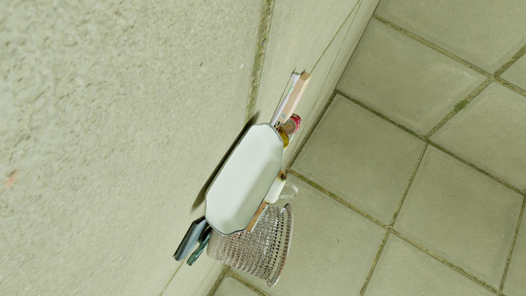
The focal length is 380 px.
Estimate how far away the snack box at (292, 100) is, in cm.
118.4
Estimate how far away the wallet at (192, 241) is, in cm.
90.2
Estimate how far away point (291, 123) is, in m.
1.262
